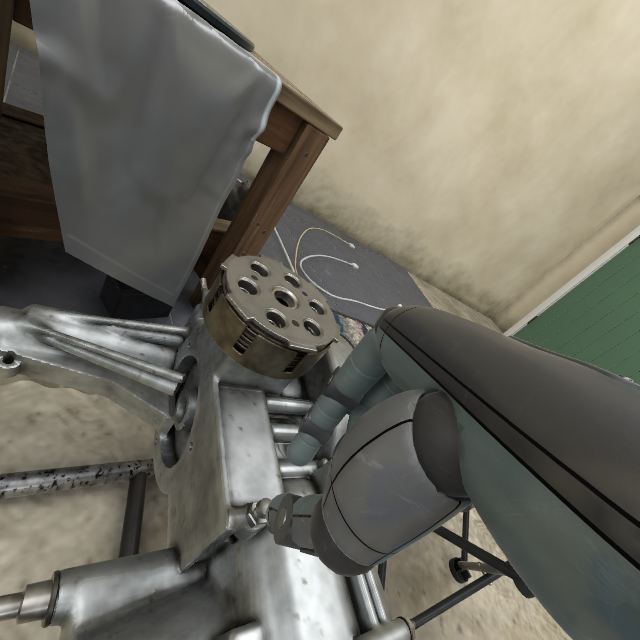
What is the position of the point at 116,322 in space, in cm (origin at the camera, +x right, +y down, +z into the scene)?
(-20.7, 0.3, 33.5)

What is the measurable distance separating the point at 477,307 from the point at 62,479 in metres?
2.962

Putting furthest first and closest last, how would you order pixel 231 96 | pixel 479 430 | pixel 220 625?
pixel 231 96 > pixel 220 625 > pixel 479 430

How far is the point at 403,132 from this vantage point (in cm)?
171.4

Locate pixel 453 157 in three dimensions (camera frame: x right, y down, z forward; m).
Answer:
(0.757, -0.921, 1.867)

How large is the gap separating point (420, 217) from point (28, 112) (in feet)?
6.265

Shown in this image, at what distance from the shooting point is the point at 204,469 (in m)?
0.236

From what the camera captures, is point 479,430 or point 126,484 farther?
point 126,484

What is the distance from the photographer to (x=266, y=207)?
2.054 ft

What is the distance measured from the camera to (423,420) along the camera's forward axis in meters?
0.084

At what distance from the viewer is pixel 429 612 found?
498mm

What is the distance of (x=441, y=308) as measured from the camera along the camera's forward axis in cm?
219.6

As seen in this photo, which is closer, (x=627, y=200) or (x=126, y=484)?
(x=126, y=484)

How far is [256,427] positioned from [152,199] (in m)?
0.360

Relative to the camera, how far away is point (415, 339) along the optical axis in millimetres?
108

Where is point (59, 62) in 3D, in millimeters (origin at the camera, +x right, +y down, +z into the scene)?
(-232, -229, 293)

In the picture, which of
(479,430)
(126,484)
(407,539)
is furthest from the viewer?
(126,484)

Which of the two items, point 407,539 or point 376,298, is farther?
point 376,298

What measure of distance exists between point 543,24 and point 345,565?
227.4 cm

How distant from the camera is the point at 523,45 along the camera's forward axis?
61.66 inches

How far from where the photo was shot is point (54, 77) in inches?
11.81

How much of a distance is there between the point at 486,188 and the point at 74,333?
2.307m

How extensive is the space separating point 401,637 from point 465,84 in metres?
2.076
